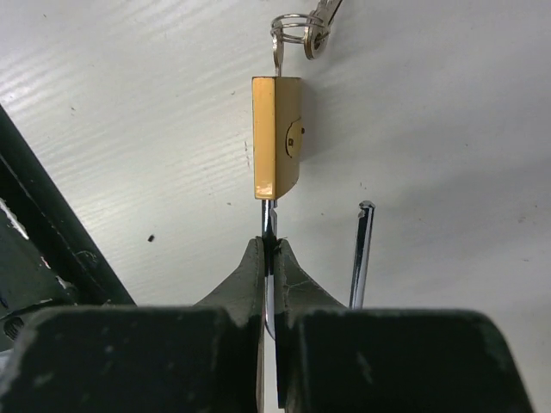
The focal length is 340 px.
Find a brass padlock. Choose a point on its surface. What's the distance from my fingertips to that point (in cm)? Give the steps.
Where the fingertips would meet: at (271, 245), depth ≈ 14.9 cm
Brass padlock: at (278, 131), depth ≈ 12.4 cm
Ahead = object depth − fingertip depth = 12.4 − 14.9 = -2.5 cm
Right of the fingertips ≈ 0.3 cm
Down from the fingertips ≈ -4.5 cm
Total distance = √(ahead² + right² + down²) = √((-2.5)² + 0.3² + (-4.5)²) = 5.2 cm
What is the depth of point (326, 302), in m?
0.080
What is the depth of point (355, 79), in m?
0.161
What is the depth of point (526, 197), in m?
0.170
